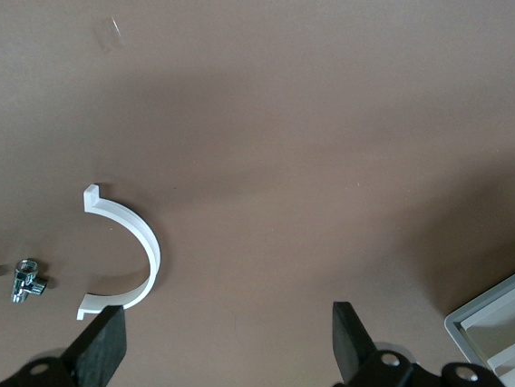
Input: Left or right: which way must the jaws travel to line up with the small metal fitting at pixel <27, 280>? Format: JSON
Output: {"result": "left"}
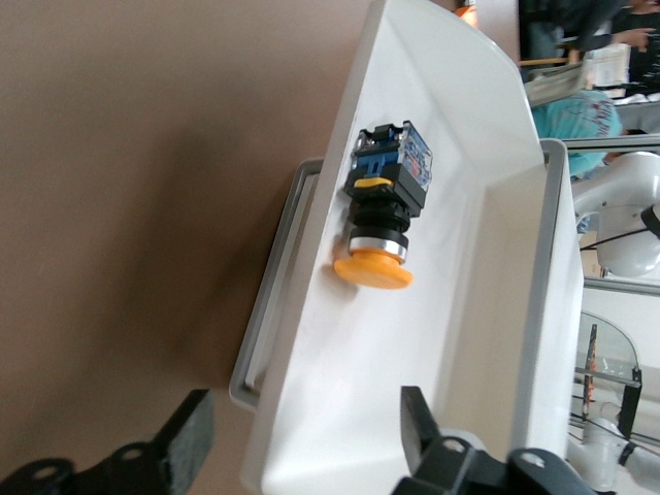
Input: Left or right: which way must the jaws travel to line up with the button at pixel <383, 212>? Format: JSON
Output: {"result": "right"}
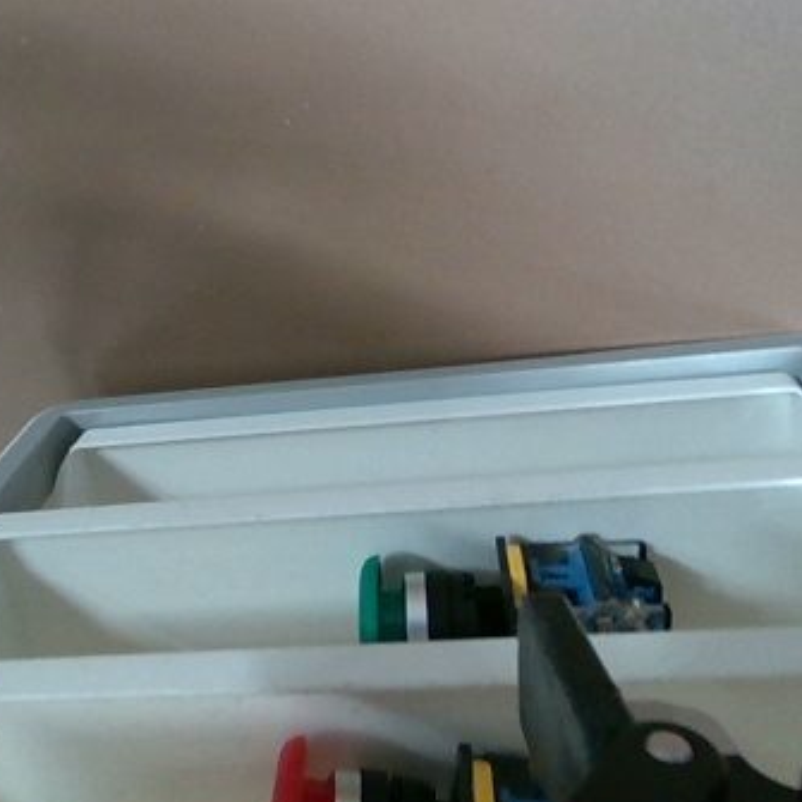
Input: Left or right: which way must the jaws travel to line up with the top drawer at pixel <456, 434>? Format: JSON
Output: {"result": "right"}
